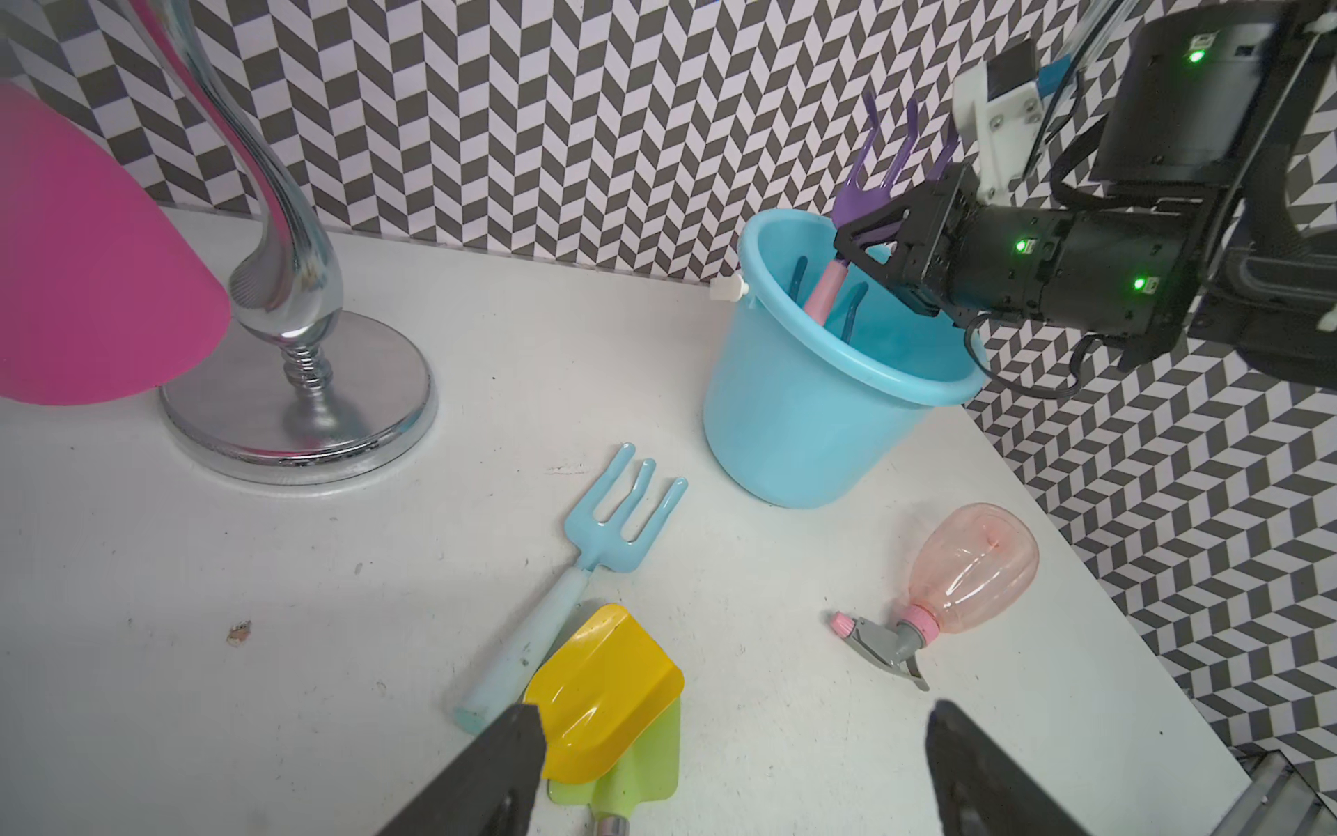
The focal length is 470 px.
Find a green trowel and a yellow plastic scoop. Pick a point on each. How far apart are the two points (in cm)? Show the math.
Green trowel: at (643, 779), depth ~ 27.2 cm
Yellow plastic scoop: at (610, 680), depth ~ 29.1 cm
Gap across the image ~ 5.0 cm
Depth gap = 29.1 - 27.2 = 1.9 cm
Distance = sqrt(gap across the image**2 + depth gap**2) = sqrt(5.0**2 + 1.9**2) = 5.3 cm
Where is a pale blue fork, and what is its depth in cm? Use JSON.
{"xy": [615, 552], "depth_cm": 35.0}
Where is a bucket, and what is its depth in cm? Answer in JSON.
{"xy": [815, 402], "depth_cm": 34.3}
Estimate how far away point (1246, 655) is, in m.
0.49
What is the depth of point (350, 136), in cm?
43.7
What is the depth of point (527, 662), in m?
0.27
